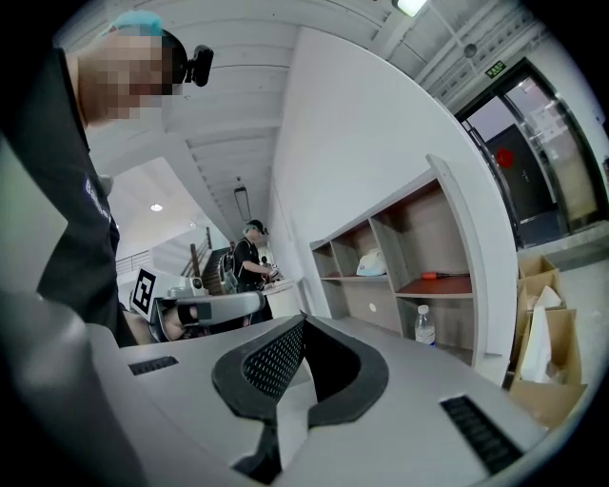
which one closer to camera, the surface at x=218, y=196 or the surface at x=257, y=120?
the surface at x=257, y=120
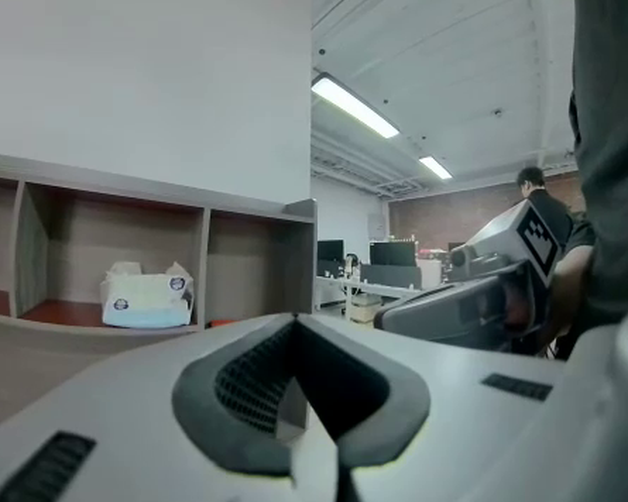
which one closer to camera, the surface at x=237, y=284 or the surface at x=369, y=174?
the surface at x=237, y=284
